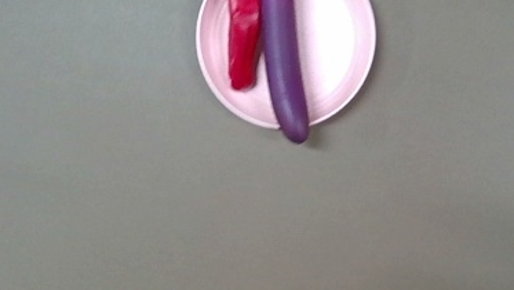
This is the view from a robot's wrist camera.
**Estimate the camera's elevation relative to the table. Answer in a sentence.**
The camera is 62.3 cm above the table.

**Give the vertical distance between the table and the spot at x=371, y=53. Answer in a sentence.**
Measured up from the table, the spot at x=371, y=53 is at 2.0 cm.

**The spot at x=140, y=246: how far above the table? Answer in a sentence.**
The spot at x=140, y=246 is 0.0 cm above the table.

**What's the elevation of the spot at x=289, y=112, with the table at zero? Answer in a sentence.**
Measured up from the table, the spot at x=289, y=112 is at 5.3 cm.

